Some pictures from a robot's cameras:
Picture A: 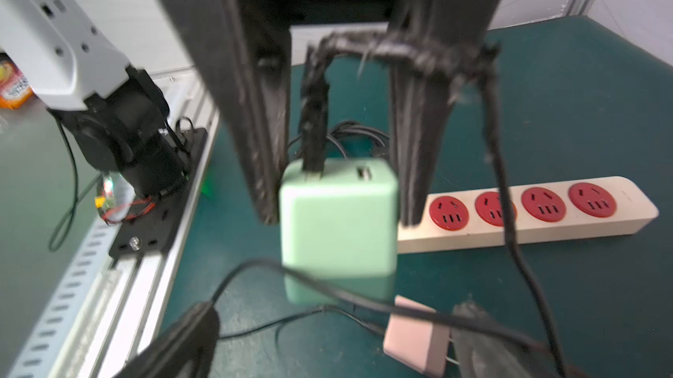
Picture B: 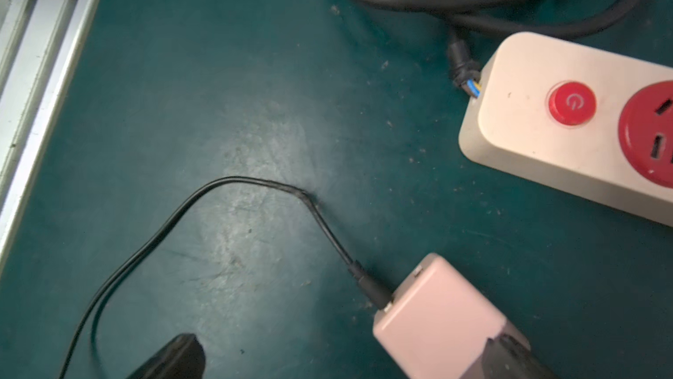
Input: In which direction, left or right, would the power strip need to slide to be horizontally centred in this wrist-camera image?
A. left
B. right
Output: A. left
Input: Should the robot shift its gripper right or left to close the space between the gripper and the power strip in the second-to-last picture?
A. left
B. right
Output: B. right
